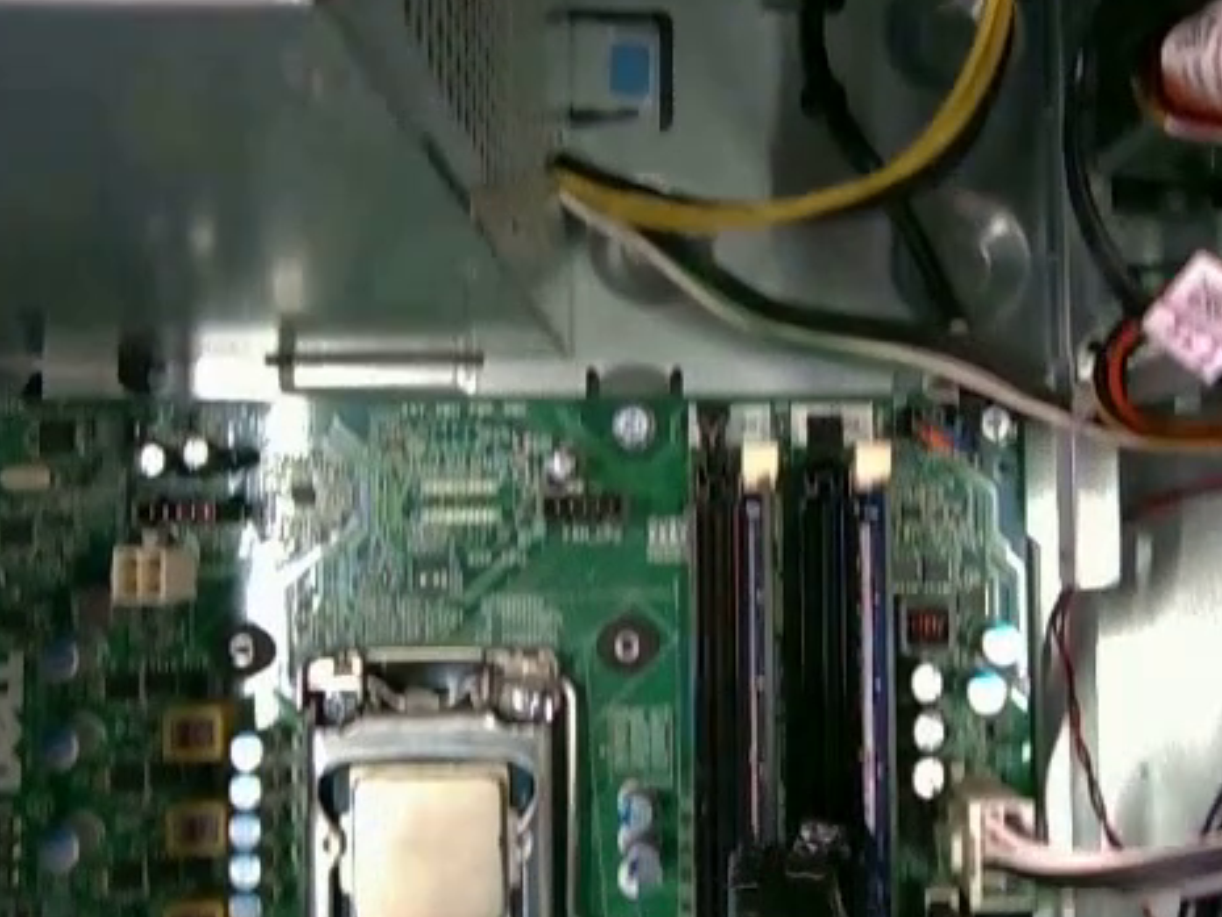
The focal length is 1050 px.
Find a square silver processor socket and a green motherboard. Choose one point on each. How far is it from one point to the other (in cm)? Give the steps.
Square silver processor socket: pixel (421, 873), depth ≈ 19.8 cm
Green motherboard: pixel (306, 715), depth ≈ 20.0 cm
Difference across the image ≈ 3.7 cm
Depth difference = 20.0 - 19.8 = 0.2 cm
Total distance = sqrt(difference across the image^2 + depth difference^2) = sqrt(3.7^2 + 0.2^2) = 3.7 cm
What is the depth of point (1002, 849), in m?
0.181
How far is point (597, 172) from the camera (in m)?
0.196
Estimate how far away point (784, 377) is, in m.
0.218
